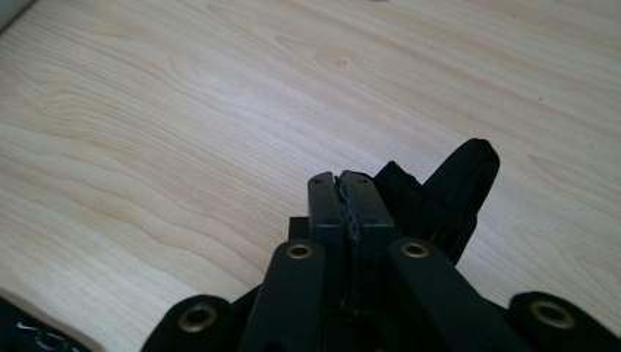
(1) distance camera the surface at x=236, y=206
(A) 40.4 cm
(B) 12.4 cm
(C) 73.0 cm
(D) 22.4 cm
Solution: (D) 22.4 cm
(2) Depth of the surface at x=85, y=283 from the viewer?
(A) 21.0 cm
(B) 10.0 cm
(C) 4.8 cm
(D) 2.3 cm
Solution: (A) 21.0 cm
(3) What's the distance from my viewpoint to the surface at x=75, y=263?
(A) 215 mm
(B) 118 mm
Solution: (A) 215 mm
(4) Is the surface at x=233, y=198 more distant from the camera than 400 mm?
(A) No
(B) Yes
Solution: (A) No
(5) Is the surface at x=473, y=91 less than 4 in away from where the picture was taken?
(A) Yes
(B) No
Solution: (B) No
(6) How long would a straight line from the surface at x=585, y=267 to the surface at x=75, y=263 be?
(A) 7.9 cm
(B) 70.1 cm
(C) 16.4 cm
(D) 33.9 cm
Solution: (D) 33.9 cm
